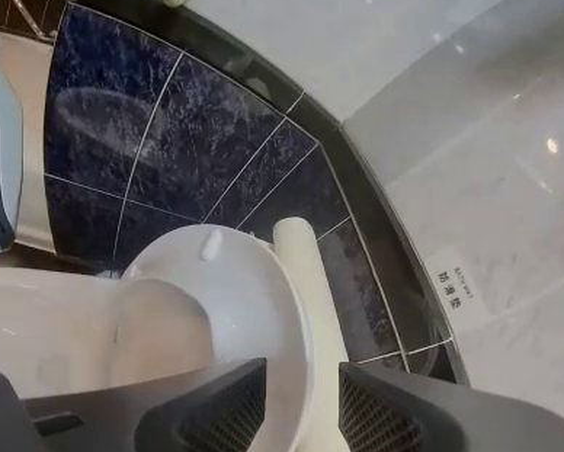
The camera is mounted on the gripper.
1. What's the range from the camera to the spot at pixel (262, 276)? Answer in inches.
I'd say 6.4 inches.
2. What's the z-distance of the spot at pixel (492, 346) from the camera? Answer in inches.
I'd estimate 6.0 inches.
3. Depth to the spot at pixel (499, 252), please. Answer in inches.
About 7.1 inches.
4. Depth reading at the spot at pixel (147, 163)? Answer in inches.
Close to 18.6 inches.
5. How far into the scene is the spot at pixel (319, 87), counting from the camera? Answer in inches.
Roughly 15.8 inches from the viewpoint.
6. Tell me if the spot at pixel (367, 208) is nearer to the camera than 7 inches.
No
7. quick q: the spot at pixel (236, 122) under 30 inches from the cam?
Yes
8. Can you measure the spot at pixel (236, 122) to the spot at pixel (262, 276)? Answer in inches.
That's roughly 15.1 inches.
